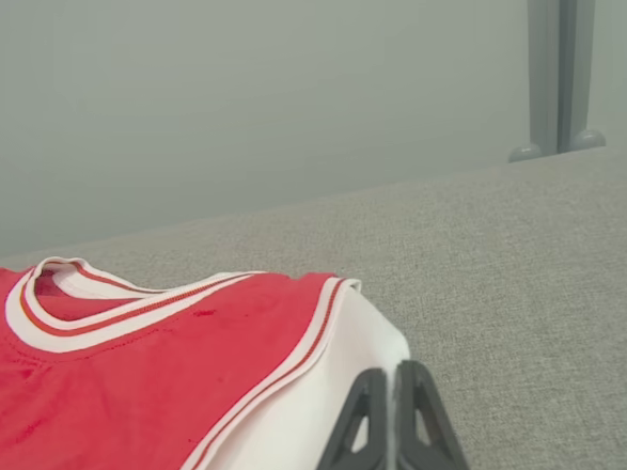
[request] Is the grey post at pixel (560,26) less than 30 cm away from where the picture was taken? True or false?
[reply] False
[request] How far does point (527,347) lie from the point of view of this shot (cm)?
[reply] 18.5
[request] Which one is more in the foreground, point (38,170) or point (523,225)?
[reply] point (523,225)
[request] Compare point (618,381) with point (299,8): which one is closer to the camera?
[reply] point (618,381)
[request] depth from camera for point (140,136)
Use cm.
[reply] 60.7
